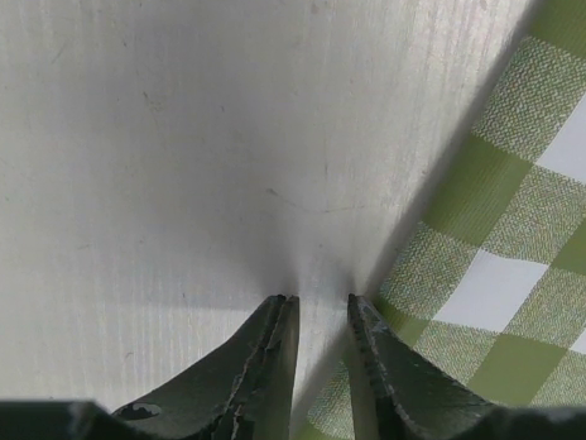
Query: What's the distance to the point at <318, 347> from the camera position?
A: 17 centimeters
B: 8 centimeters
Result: A
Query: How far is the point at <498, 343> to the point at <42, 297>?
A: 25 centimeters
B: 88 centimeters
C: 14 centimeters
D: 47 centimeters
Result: C
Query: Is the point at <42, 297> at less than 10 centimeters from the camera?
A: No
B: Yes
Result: A
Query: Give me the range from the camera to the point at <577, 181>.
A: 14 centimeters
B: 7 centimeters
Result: A
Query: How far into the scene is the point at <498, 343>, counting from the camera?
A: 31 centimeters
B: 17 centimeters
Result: B
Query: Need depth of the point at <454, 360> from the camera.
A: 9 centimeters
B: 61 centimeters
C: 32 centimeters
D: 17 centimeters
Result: D
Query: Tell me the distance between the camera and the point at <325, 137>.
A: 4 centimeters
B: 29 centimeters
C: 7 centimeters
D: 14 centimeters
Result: D
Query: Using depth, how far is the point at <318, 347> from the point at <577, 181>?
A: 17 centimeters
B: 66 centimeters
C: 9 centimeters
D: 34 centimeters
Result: C
